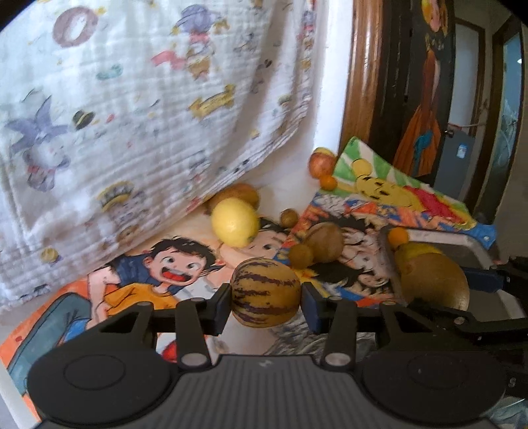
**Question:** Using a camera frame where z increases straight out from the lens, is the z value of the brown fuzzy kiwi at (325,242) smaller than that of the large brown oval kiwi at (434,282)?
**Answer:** No.

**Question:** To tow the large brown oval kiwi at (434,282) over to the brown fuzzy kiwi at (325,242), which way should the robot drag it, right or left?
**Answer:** Left.

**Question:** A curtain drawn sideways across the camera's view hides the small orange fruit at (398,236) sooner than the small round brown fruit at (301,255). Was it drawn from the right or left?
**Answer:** Right.

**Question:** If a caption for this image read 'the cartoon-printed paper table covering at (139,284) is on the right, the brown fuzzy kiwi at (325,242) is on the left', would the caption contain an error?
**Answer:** Yes.

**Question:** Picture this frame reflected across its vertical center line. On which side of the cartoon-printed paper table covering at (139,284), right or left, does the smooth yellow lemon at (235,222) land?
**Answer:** Left.

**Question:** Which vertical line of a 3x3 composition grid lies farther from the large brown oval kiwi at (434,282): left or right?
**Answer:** Left.

